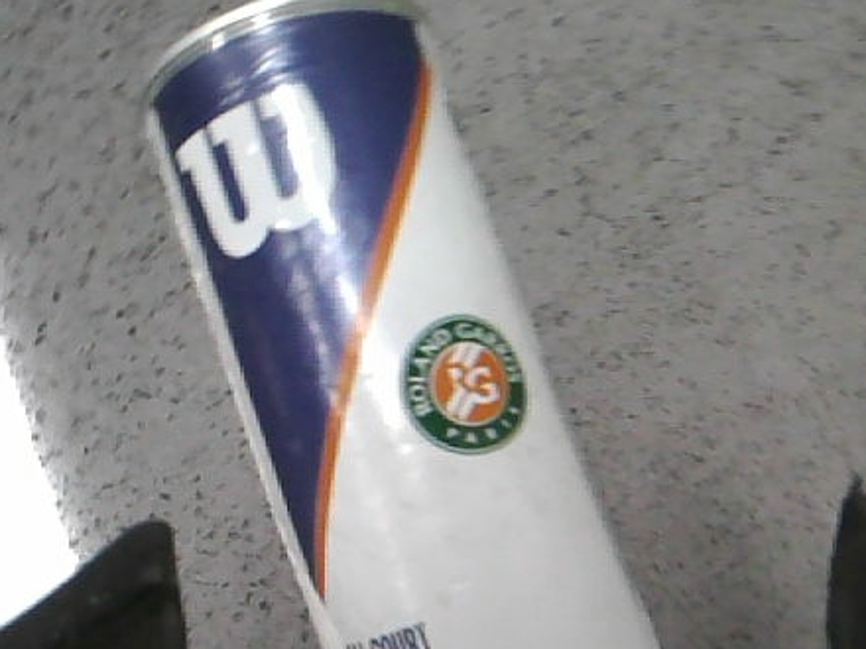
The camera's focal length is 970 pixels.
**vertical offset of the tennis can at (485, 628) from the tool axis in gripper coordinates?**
down 2.1 inches

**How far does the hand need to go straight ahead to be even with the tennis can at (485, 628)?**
2.3 inches

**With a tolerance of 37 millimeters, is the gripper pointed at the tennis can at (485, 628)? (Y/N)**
N

